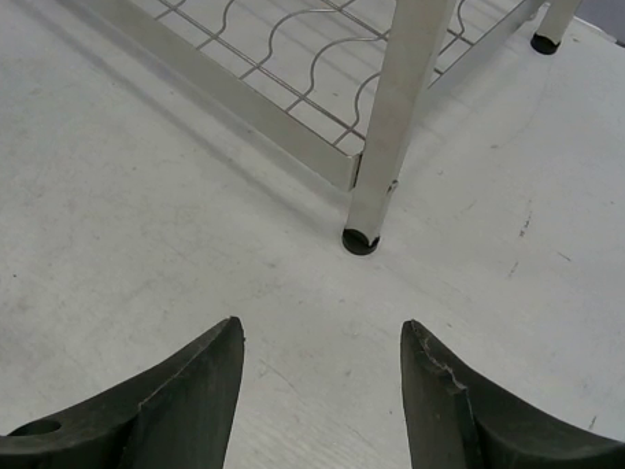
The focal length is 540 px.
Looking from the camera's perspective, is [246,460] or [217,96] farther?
[217,96]

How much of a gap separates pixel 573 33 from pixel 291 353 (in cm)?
38.2

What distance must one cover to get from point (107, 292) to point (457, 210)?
227 mm

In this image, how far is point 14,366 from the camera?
0.288 metres

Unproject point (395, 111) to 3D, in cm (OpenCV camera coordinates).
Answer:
(3.8, -5.6, 24.7)

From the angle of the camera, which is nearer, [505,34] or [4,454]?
[4,454]

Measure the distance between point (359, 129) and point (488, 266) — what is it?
0.440ft

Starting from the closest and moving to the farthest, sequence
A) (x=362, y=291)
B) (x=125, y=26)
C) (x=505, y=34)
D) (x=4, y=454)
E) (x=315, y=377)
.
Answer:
(x=4, y=454)
(x=315, y=377)
(x=362, y=291)
(x=125, y=26)
(x=505, y=34)

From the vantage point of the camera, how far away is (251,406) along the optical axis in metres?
0.284

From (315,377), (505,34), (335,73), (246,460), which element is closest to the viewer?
(246,460)

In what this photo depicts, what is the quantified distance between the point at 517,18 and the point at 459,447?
1.234 feet

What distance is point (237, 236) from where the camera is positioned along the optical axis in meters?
0.339

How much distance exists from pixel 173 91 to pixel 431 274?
0.742 ft

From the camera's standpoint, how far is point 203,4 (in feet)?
1.480

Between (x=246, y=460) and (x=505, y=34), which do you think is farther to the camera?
(x=505, y=34)

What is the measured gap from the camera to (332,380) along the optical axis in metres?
0.294

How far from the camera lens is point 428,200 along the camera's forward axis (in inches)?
14.35

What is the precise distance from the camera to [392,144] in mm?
263

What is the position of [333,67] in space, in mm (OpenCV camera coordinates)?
(17, -127, 422)

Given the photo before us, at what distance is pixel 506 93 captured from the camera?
0.425 metres

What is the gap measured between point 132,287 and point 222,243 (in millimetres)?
59

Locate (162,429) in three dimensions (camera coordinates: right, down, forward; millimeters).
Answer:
(-24, 31, 84)

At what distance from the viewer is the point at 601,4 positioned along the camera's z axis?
49.5cm
